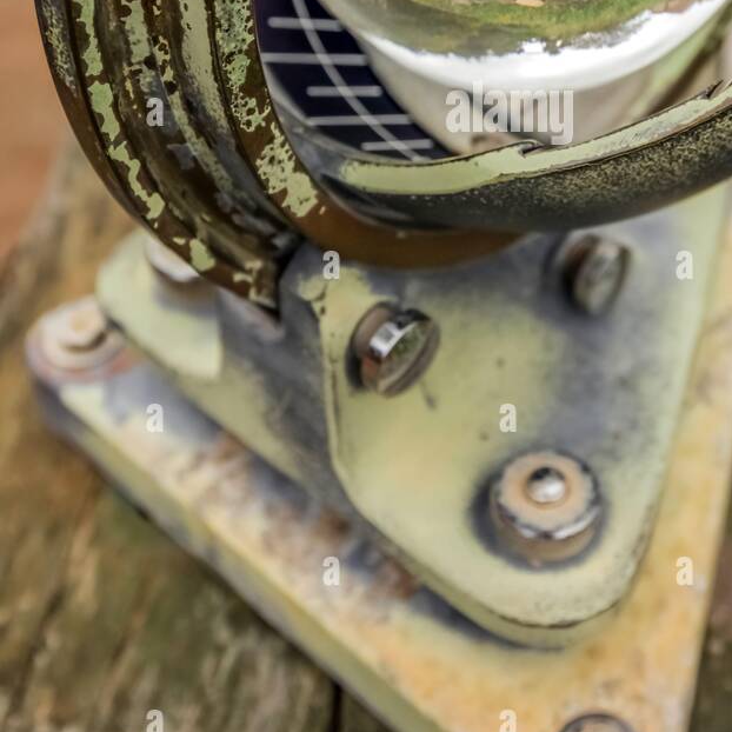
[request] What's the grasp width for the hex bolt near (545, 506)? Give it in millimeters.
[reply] 22
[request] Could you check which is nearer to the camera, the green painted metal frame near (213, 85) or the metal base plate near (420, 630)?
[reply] green painted metal frame
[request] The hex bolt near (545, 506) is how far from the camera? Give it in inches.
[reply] 16.5
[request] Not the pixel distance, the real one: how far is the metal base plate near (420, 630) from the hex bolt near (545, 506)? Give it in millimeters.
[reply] 36
